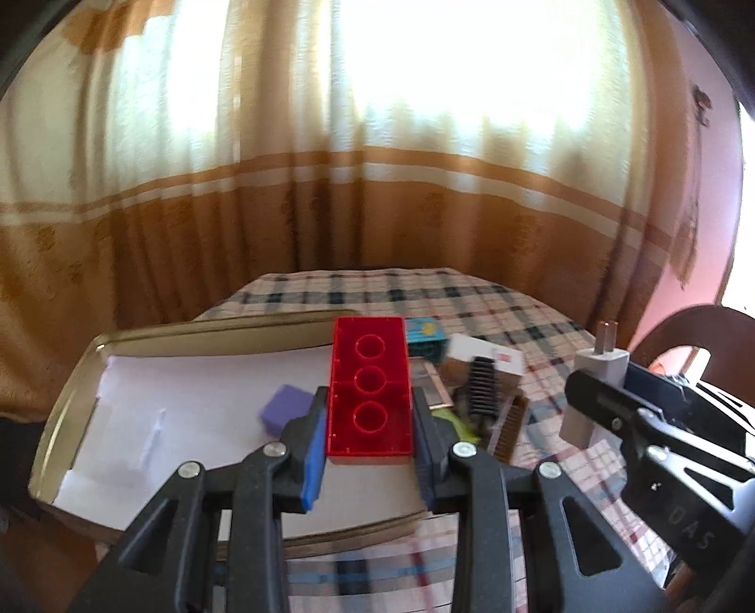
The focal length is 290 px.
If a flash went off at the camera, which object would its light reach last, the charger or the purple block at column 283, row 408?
The purple block
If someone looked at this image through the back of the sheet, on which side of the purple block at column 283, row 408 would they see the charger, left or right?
Left
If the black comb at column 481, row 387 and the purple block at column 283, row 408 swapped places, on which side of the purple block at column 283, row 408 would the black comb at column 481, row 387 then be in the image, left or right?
Left
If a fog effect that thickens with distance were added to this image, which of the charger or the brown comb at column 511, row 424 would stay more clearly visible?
The charger
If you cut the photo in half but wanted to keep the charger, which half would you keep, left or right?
Right
